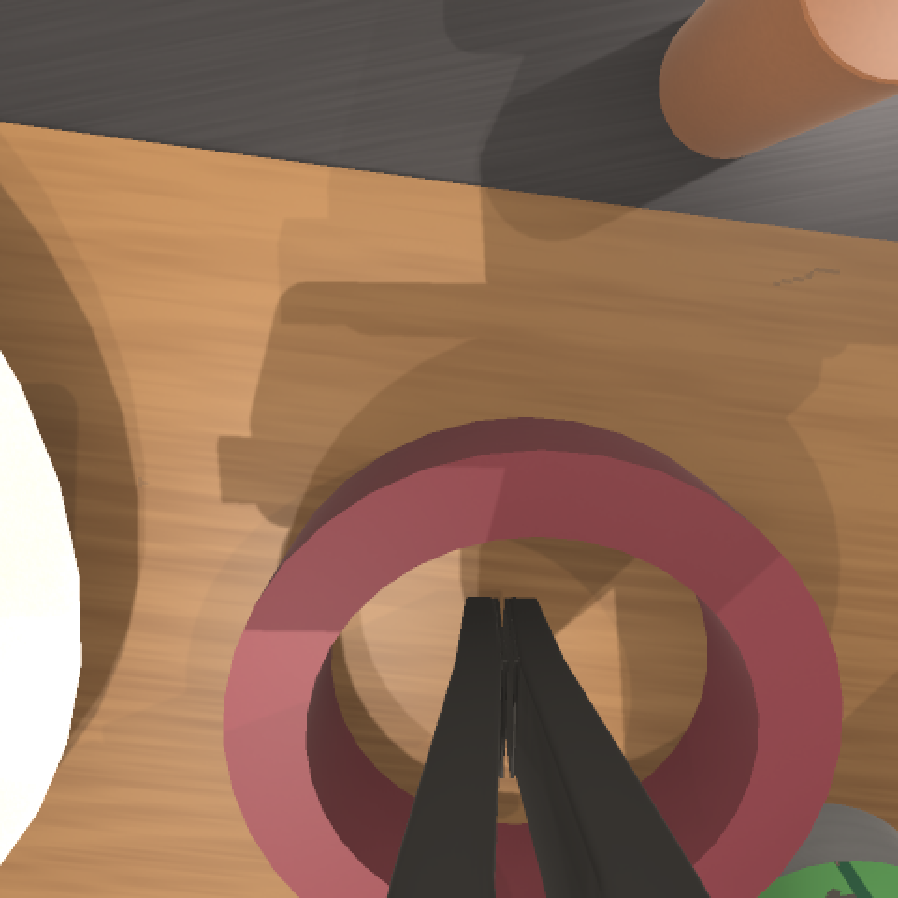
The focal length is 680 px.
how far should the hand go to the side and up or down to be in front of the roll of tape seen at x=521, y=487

right 1mm and up 37mm

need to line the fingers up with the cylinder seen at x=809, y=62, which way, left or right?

right

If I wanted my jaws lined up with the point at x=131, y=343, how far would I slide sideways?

left 66mm

